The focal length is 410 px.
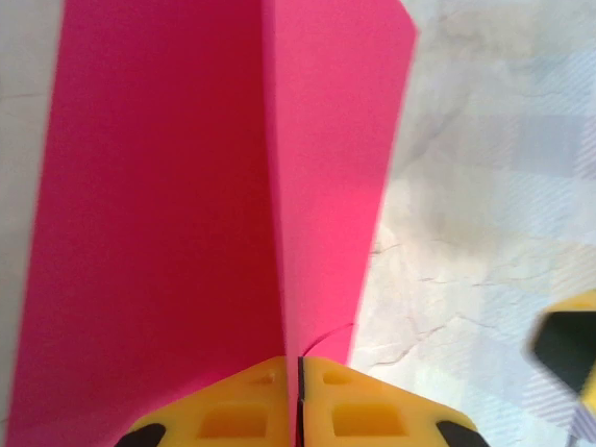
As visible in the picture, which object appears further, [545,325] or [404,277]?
[404,277]

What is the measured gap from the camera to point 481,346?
230 millimetres

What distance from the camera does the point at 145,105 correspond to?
0.254 feet

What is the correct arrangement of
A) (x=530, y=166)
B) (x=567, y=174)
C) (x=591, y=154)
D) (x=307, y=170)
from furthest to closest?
(x=591, y=154) > (x=567, y=174) > (x=530, y=166) > (x=307, y=170)

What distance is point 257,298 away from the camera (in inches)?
4.21

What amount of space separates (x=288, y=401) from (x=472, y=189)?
0.484 ft

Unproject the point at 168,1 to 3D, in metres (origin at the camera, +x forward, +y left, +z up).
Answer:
(0.077, 0.025, 0.042)

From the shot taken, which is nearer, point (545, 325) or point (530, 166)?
point (545, 325)

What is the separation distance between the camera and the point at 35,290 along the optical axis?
0.07 metres

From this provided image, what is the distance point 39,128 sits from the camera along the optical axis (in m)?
0.07

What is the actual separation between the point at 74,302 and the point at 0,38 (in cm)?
4.5

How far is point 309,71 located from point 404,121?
1.82 inches

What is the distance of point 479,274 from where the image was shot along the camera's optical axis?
0.683ft

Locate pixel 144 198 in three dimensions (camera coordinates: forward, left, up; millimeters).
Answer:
(81, 31, 5)

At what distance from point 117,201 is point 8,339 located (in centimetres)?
3.0

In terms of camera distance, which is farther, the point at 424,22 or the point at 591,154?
the point at 591,154

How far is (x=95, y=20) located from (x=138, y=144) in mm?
22

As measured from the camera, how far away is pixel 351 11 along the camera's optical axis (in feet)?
0.37

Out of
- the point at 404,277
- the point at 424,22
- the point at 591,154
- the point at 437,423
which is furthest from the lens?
the point at 591,154

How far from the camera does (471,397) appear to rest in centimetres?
23.4

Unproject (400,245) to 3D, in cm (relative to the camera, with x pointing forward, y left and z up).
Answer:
(15.1, -3.8, -0.8)

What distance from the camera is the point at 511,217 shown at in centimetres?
22.4

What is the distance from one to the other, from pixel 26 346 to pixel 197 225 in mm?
39
